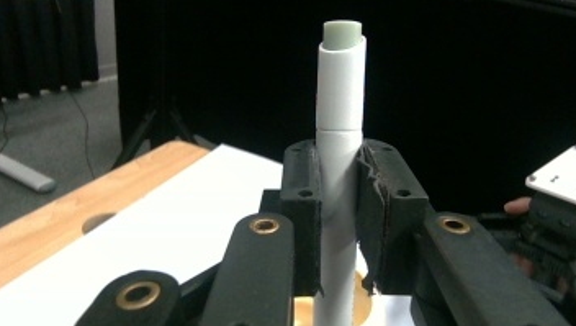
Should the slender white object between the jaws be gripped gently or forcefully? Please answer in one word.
Gently
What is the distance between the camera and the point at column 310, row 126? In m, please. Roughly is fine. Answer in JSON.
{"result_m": 1.33}
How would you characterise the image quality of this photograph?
The image is somewhat soft and grainy.
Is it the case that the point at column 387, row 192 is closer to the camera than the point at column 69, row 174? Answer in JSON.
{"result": true}
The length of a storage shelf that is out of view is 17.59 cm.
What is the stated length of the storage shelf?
17.59 cm
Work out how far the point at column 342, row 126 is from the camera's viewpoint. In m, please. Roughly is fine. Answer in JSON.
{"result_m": 0.09}
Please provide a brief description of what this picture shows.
A black gripper holds a white cylindrical object with a pale green tip upright above a wooden table partly covered by a white sheet, with a dark backdrop behind it.
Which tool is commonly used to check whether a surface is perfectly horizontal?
A spirit level
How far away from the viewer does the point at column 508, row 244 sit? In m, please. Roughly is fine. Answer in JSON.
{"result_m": 0.32}
